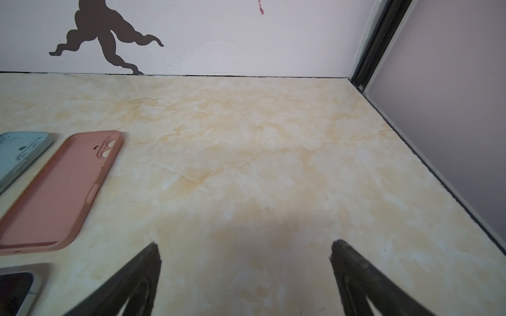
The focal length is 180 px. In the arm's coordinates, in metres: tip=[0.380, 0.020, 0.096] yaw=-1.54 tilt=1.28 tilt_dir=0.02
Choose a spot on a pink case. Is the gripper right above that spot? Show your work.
Pink case: pixel (41, 223)
Where the gripper would land: (241, 288)
Error right in the image: about -0.205 m
Error up in the image: about 0.052 m
Image right, in the arm's axes = (cos(yaw), sin(yaw)) = (cos(-1.54), sin(-1.54)) = (0.031, -1.000)
Image up, in the arm's axes = (-sin(yaw), cos(yaw)) = (1.000, 0.031)
Move = error right * image right + error up * image up = -0.205 * (0.031, -1.000) + 0.052 * (1.000, 0.031) = (0.046, 0.207) m
Goal = tip + move = (0.380, 0.020) + (0.046, 0.207) = (0.426, 0.227) m
Length of the move = sqrt(0.046^2 + 0.207^2) = 0.212 m
Lined up (within 0.02 m)? 0.212 >= 0.02, so no
